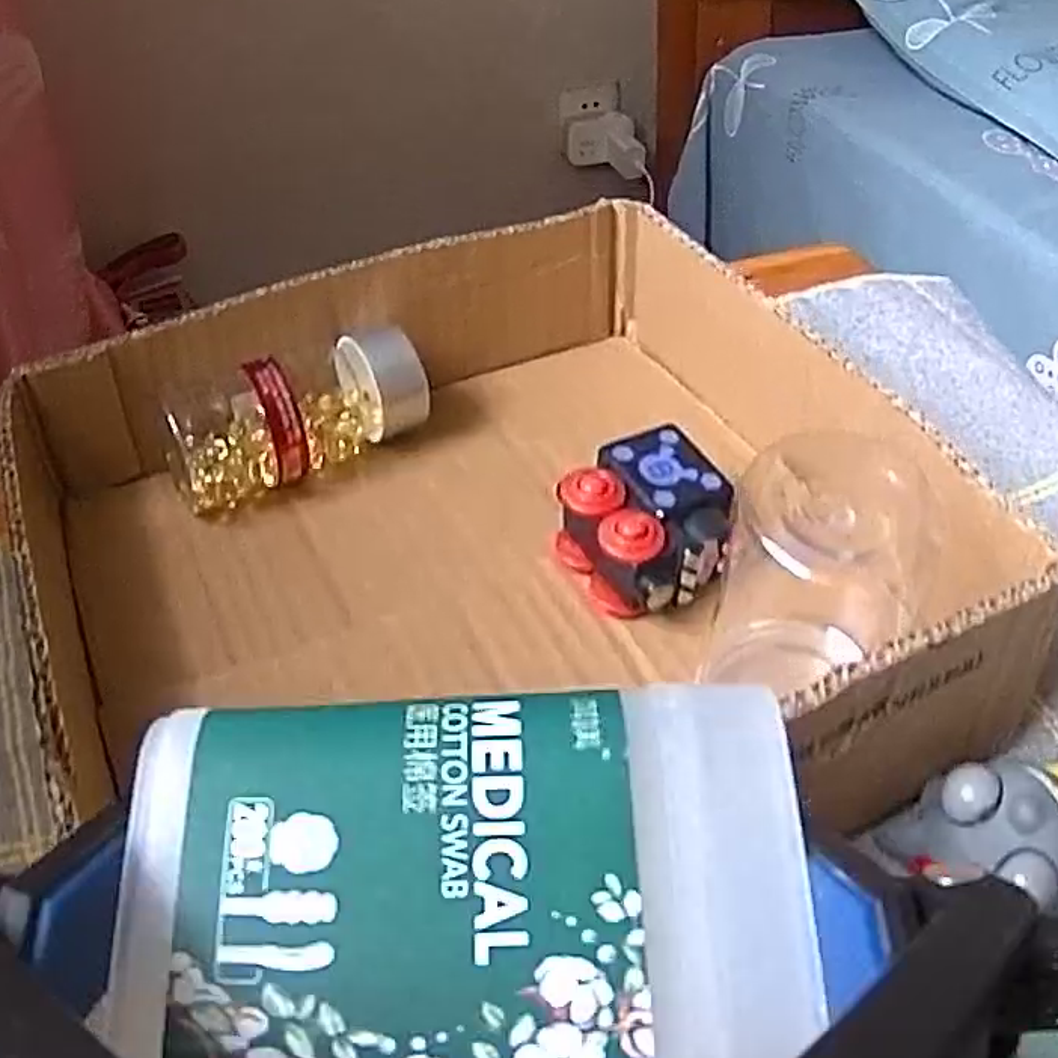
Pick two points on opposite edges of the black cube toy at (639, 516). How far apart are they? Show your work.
Actual size ≈ 5.1 cm
Opposite edges: (595, 460), (700, 592)
Apparent size = √((700 - 595)² + (592 - 460)²) = 169 px
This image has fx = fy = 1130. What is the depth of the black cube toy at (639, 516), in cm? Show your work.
Depth = focal length · actual size / apparent size = 1130 · 5.1 / 169 = 34.1 cm
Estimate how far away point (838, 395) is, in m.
0.34
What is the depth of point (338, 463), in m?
0.41
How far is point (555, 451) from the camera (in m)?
0.41
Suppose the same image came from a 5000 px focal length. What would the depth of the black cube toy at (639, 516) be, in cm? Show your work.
Depth = focal length · actual size / apparent size = 5000 · 5.1 / 169 = 150.9 cm
